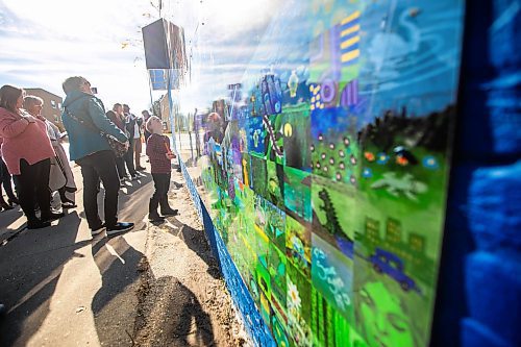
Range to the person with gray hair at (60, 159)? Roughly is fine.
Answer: approx. 4.8 metres
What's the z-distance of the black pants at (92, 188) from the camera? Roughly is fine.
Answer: approx. 3.7 metres
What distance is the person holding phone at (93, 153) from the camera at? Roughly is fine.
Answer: approx. 3.5 metres
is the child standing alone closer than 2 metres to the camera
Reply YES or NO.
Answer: NO
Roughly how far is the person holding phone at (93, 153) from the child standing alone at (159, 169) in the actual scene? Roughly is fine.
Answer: approx. 0.8 metres
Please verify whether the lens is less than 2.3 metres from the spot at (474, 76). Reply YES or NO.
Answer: YES
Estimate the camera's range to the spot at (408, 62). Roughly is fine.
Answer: approx. 1.1 metres
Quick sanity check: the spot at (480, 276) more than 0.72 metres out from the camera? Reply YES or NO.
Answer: YES
